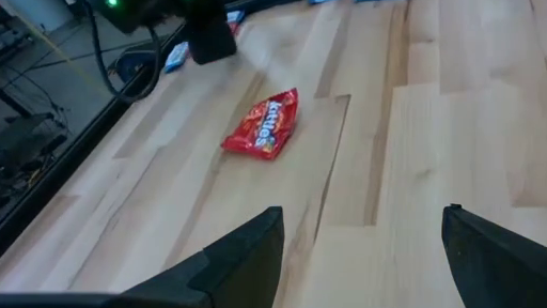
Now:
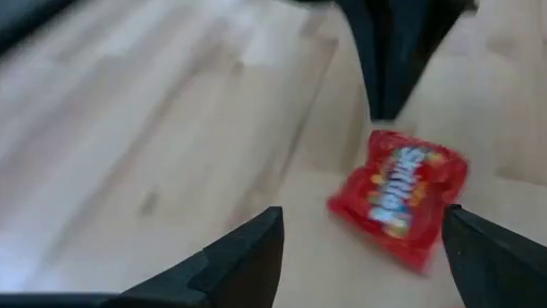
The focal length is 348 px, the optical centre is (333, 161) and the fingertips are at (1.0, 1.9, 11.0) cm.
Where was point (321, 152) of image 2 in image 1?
[345, 207]
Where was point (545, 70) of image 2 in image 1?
out of view
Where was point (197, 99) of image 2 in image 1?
[233, 175]
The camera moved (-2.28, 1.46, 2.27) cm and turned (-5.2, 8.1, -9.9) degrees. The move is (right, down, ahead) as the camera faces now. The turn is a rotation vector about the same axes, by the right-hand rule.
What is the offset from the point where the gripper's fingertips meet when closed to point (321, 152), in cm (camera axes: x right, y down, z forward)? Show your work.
In image 1: (345, 207)
Lens distortion: small
With the camera's turn undone = (345, 207) rotated by (5.2, -8.1, 9.9) degrees = (291, 173)
Disparity in x = 291 - 321 = -30 px
Pixels from centre = 291 - 333 = -42 px
Depth = (focal length × move right - pixels from centre × move ahead) / disparity = (348 × (-2.28) - (-42) × 2.27) / (-30) = (-793.44 - (-95.34)) / (-30) = -698.1 / (-30) = 23.3 cm
Right of the camera = (x - centre x) × depth / focal length = (321 - 333) × 23.3 / 348 = -0.8 cm
Down from the camera = (y - centre y) × depth / focal length = (152 - 161) × 23.3 / 348 = -0.6 cm
From the fingertips = (right, down, depth) - fingertips = (-0.8, -0.6, 23.3) - (1.0, 1.9, 11.0) = (-1.8, -2.5, 12.3) cm
Is that point where the fingertips would close? no
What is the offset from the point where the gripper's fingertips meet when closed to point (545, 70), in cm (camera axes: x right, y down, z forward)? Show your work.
In image 1: out of view, so can't triangulate
Depth by eye ≈ 26.2 cm
Right of the camera ≈ 16.2 cm
Down from the camera ≈ -6.9 cm
From the fingertips = (right, down, depth) - fingertips = (16.2, -6.9, 26.2) - (1.0, 1.9, 11.0) = (15.2, -8.8, 15.2) cm
Is that point where the fingertips would close? no
